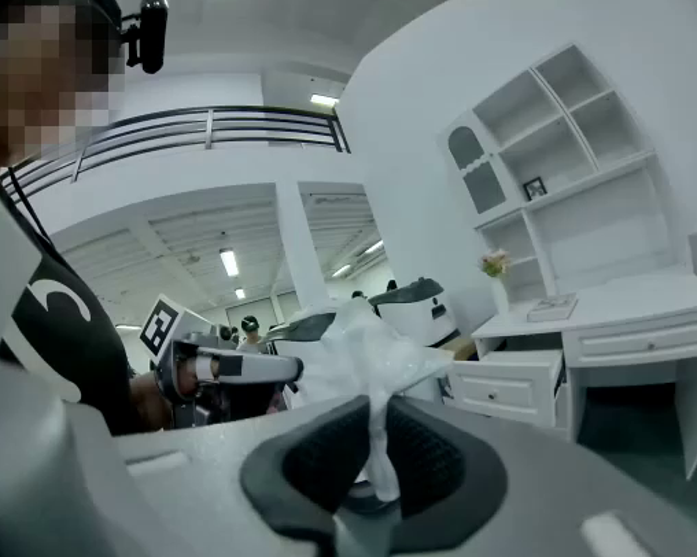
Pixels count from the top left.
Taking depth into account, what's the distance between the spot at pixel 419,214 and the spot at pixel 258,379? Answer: 1.90 m
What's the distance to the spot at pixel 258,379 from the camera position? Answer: 0.18 m
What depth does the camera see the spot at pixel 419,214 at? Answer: 1.80 m
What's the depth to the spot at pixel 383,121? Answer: 1.95 m
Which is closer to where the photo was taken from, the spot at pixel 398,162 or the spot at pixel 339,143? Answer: the spot at pixel 398,162
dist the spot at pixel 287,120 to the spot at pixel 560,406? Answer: 3.60 m
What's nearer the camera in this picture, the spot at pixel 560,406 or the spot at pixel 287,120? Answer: the spot at pixel 560,406
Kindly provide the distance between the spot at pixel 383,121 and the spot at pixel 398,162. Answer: 0.56 m
